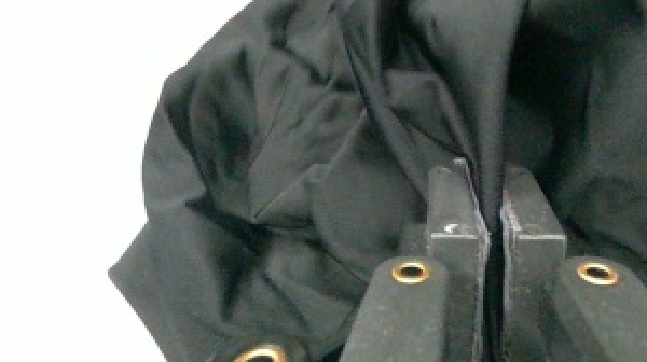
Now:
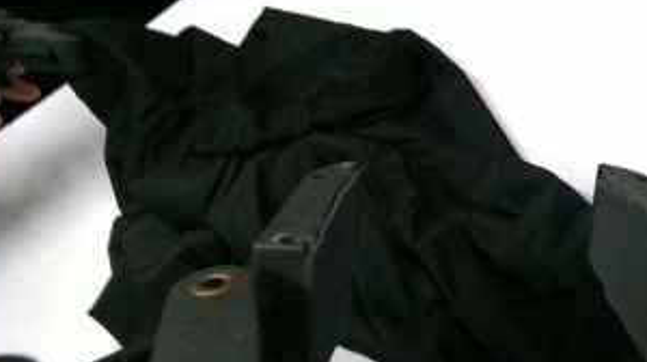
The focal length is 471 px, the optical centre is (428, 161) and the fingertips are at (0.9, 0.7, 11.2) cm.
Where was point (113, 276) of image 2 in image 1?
[146, 224]
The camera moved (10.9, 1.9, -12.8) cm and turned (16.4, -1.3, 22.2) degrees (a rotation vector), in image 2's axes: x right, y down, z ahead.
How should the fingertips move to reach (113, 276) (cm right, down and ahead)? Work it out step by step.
Match in image 1: (146, 224)
Lens distortion: small
Corrected for the turn = (146, 224) rotated by (-16.4, 1.3, -22.2) degrees = (204, 482)
Parallax in y = 482 - 276 = 206 px
Pixels from centre = 482 - 161 = 321 px
Depth = (focal length * move down - pixels from centre * move ahead) / parallax = (471 * 1.9 - 321 * (-12.8)) / 206 = (894.9 - (-4108.8)) / 206 = 5003.7 / 206 = 24.3 cm
Right of the camera ≈ -16.5 cm
Down from the camera ≈ 6.1 cm
Offset = (right, down, depth) - fingertips = (-16.5, 6.1, 24.3) - (0.9, 0.7, 11.2) = (-17.4, 5.4, 13.1) cm
Between the fingers? no
